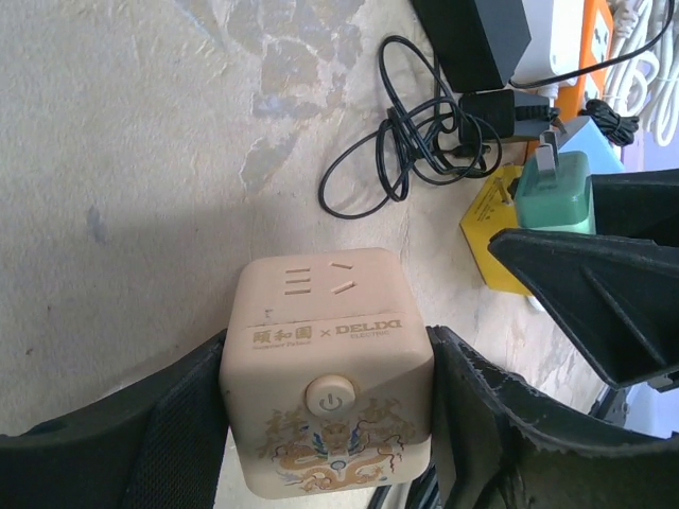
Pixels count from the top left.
What's the camera depth reading for point (x=580, y=446)? Give it in cm. Round it. Tell me briefly.
By my estimate, point (x=580, y=446) is 6 centimetres from the camera.

Looking at this photo, is point (x=584, y=260) farther from the camera than point (x=418, y=247)? (yes/no)
No

the depth at point (x=388, y=132)? Give it in cm. Round it. Tell me briefly.
By my estimate, point (x=388, y=132) is 22 centimetres from the camera.

Depth reading at point (x=415, y=369)? Give it in cm. Round it. Tell me briefly.
Point (x=415, y=369) is at a depth of 12 centimetres.

Please report the distance between the lens and point (x=526, y=483). Give it in cm. Round it. Answer in a sentence.
The estimated depth of point (x=526, y=483) from the camera is 8 centimetres.

